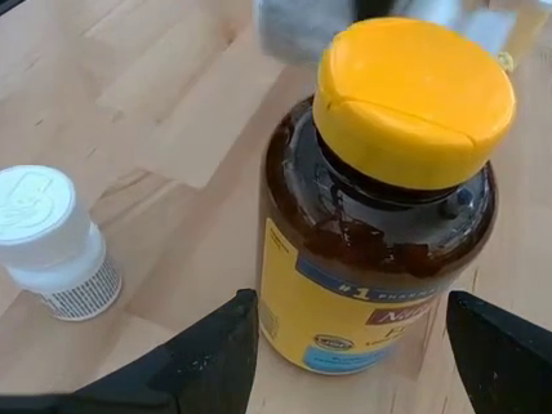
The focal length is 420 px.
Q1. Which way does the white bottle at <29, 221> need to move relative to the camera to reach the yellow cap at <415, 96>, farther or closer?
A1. Closer.

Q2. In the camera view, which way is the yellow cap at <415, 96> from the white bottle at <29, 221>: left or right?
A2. Right.

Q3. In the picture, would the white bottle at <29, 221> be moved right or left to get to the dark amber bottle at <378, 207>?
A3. Right.

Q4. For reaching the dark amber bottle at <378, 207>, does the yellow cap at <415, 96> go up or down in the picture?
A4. Down.

